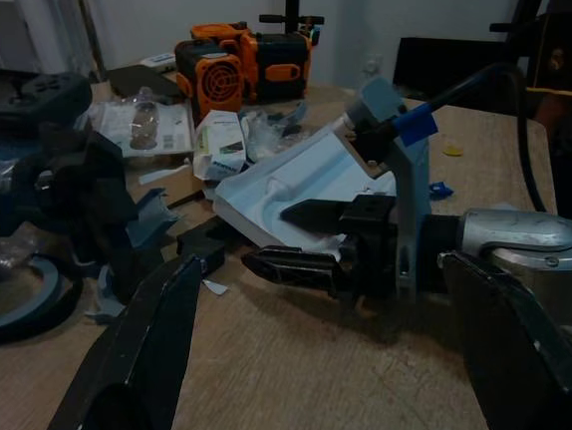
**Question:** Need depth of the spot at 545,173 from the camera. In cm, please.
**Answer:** 40.4 cm

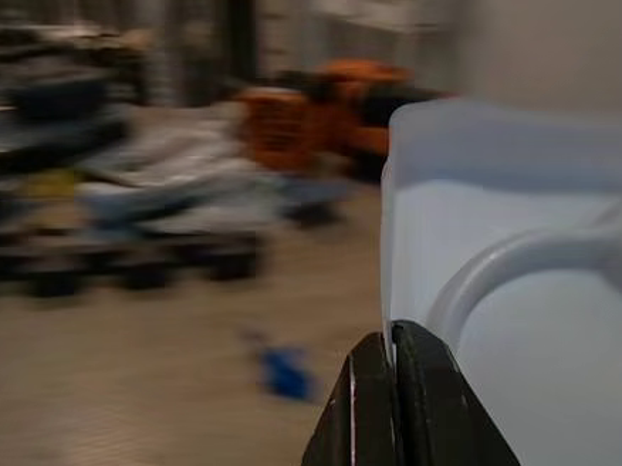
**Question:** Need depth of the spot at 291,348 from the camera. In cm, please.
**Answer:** 30.2 cm

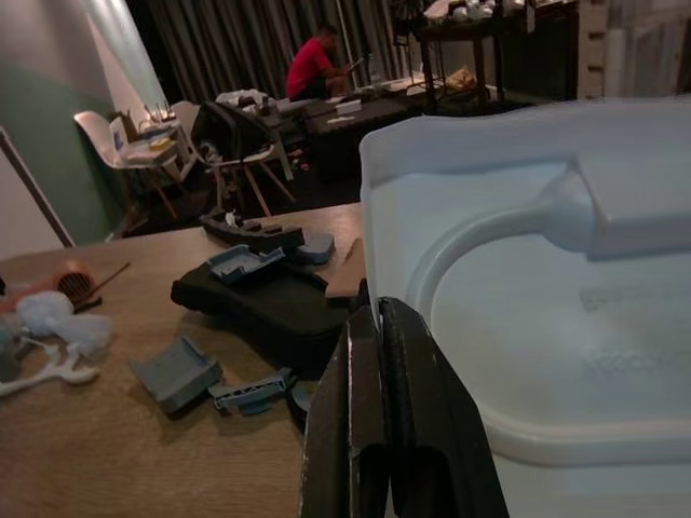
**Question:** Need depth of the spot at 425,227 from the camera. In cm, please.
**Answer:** 14.0 cm

